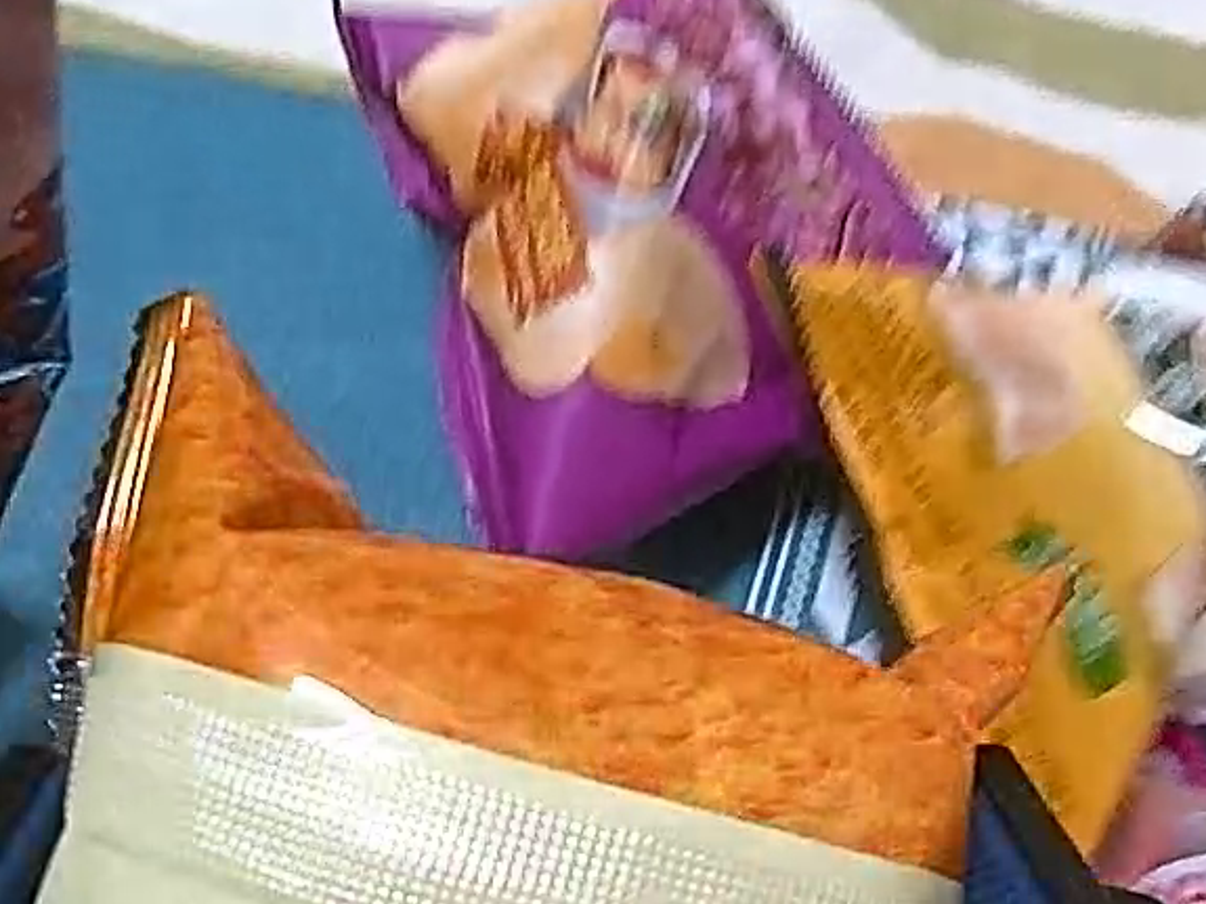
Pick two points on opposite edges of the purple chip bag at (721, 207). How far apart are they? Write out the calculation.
Actual size ≈ 8.6 cm
Endpoints: (455, 281), (888, 162)
Size in the image = √((888 − 455)² + (281 − 162)²) = 449 px
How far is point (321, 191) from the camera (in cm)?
31.7
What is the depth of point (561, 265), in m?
0.220
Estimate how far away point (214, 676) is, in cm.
9.0
